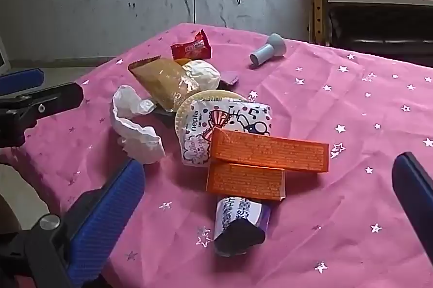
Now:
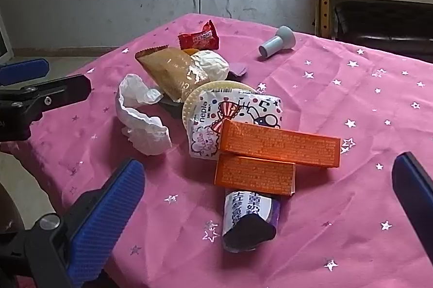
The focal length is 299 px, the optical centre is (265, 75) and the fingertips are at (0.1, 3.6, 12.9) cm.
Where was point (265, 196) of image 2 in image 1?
[255, 202]
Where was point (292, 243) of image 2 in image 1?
[283, 246]
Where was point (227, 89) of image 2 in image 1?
[217, 98]
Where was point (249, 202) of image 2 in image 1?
[239, 208]
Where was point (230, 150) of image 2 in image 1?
[221, 158]
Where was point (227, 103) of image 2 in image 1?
[217, 111]
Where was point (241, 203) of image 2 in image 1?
[231, 209]
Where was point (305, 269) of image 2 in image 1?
[296, 271]
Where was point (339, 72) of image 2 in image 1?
[329, 78]
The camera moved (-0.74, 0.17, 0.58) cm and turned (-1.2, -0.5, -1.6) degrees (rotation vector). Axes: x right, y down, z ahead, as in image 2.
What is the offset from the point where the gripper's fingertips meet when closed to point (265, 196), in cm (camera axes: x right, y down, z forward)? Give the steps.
Match in image 1: (255, 202)
Lens distortion: too large to triangulate
Depth by eye: about 19.3 cm
Right of the camera: about 0.0 cm
Down from the camera: about 8.3 cm
Offset = (right, down, depth) - fingertips = (0.0, 8.3, 19.3) - (0.1, 3.6, 12.9) = (-0.1, 4.7, 6.4) cm
Would closing now pinch that exact spot? no
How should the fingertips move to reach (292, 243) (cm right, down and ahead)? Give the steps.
Match in image 1: (283, 246)
Lens distortion: too large to triangulate
Depth by eye: about 17.6 cm
Right of the camera: about 1.8 cm
Down from the camera: about 11.2 cm
Offset = (right, down, depth) - fingertips = (1.8, 11.2, 17.6) - (0.1, 3.6, 12.9) = (1.7, 7.6, 4.7) cm
Would closing now pinch that exact spot? no
